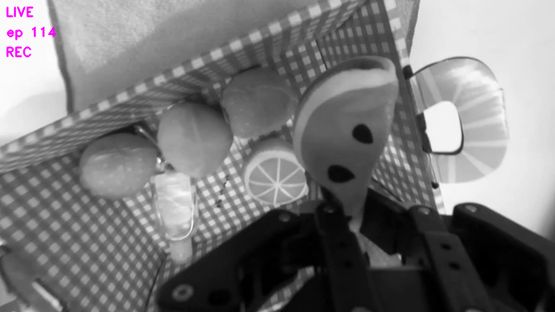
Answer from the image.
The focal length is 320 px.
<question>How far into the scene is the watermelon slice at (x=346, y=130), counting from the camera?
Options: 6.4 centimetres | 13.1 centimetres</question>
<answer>13.1 centimetres</answer>
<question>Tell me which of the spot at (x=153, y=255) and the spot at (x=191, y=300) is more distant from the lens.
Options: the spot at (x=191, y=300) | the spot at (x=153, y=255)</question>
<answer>the spot at (x=153, y=255)</answer>
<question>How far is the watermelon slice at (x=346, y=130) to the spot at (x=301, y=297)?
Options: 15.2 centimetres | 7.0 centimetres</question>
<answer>7.0 centimetres</answer>
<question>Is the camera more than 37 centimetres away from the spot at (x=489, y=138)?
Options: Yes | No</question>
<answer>No</answer>
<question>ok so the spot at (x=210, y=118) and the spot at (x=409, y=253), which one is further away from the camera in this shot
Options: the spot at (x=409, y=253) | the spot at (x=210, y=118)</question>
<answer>the spot at (x=210, y=118)</answer>
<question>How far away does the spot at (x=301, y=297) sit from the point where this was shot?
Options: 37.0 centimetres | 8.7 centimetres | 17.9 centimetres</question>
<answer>8.7 centimetres</answer>
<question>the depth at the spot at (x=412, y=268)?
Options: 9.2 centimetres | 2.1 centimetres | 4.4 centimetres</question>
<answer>9.2 centimetres</answer>
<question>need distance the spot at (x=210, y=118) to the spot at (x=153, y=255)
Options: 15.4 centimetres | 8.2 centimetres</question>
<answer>15.4 centimetres</answer>
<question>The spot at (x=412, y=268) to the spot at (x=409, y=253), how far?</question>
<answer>0.4 centimetres</answer>
